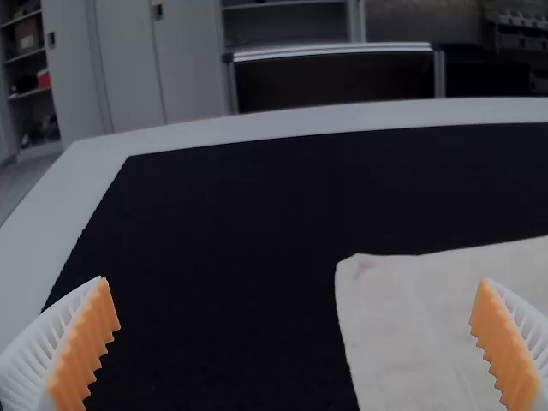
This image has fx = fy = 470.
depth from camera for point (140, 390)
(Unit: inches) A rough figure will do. 13 inches
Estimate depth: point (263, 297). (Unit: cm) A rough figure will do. 45 centimetres
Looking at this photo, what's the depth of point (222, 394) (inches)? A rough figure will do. 13 inches
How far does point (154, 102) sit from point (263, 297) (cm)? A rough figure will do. 333 centimetres
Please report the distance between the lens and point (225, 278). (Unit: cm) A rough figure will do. 48 centimetres
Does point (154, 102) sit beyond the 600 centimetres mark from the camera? no
